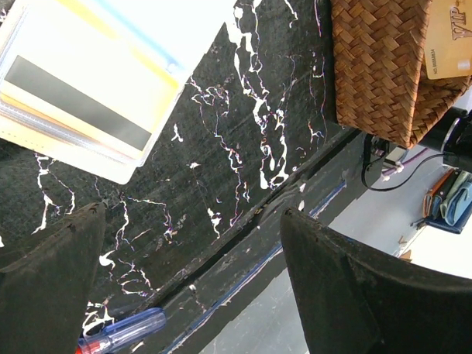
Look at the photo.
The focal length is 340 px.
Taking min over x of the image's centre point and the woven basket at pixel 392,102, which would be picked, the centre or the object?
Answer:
The centre
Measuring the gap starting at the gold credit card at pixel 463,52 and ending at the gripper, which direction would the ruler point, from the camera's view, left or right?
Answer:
Left
